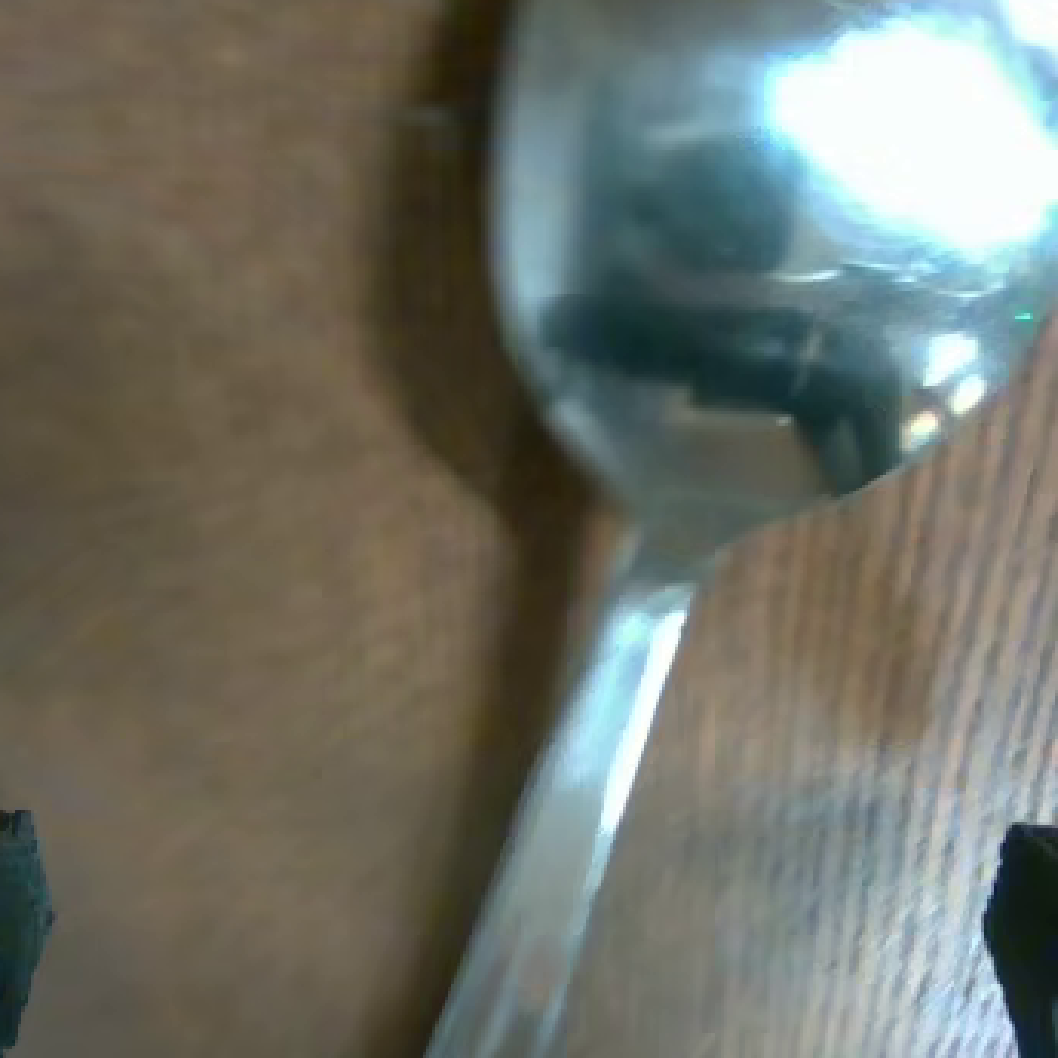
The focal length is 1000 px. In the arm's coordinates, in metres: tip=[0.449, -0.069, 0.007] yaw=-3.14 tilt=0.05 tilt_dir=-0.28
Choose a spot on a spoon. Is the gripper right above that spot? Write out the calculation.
Spoon: at (808, 127)
Where the gripper would land: (514, 773)
Gap right in the picture ≈ 0.021 m
Gap up in the picture ≈ 0.066 m
Picture right, in the arm's axes = (cos(yaw), sin(yaw)) = (cos(-3.14), sin(-3.14)) = (-1.000, -0.002)
Picture up, in the arm's axes = (-sin(yaw), cos(yaw)) = (0.002, -1.000)
Move = gap right × picture right + gap up × picture up = 0.021 × (-1.000, -0.002) + 0.066 × (0.002, -1.000) = (-0.021, -0.066) m
New position = tip + move = (0.449, -0.069) + (-0.021, -0.066) = (0.428, -0.135) m
Distance to move = √((-0.021)² + (-0.066)²) = 0.069 m
Lined up (within 0.02 m)? 0.069 ≥ 0.02, so no
